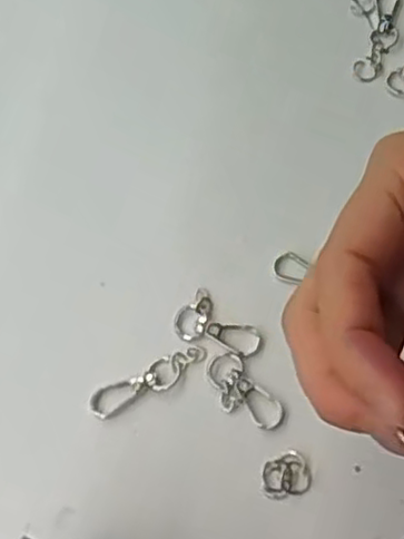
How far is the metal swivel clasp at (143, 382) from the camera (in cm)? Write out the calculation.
Endpoints: (90, 411), (206, 354)
Real span ≈ 5.5 cm
Apparent span = √((206 - 90)² + (411 - 354)²) = 129 px
Focal length ≈ 760 px
Depth = focal length · real span / apparent span = 760 · 5.5 / 129 = 32.4 cm
